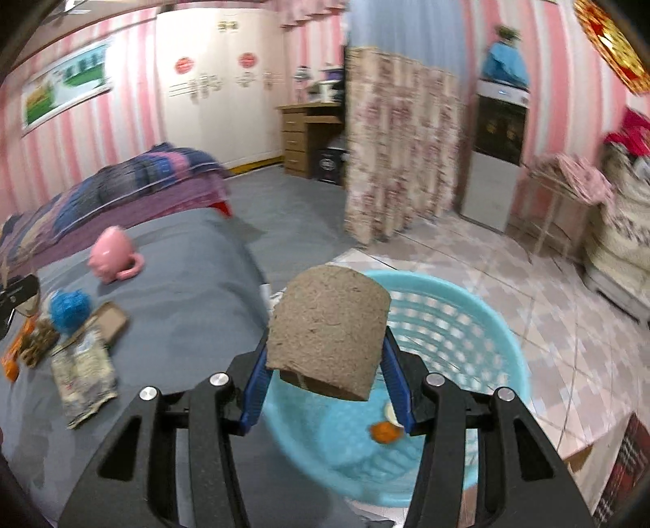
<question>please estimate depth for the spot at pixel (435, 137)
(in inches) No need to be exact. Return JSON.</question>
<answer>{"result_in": 45}</answer>
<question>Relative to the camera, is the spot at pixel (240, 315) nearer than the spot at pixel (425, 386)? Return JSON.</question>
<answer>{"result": false}</answer>
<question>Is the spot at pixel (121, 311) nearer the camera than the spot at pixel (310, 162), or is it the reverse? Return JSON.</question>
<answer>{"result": "spot at pixel (121, 311)"}</answer>
